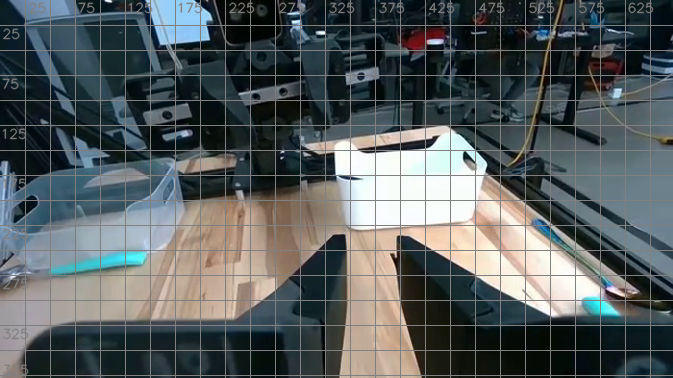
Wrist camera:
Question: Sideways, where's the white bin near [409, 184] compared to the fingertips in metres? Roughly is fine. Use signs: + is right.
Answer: 0.07

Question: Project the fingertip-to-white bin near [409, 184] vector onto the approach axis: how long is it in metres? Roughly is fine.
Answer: 0.30

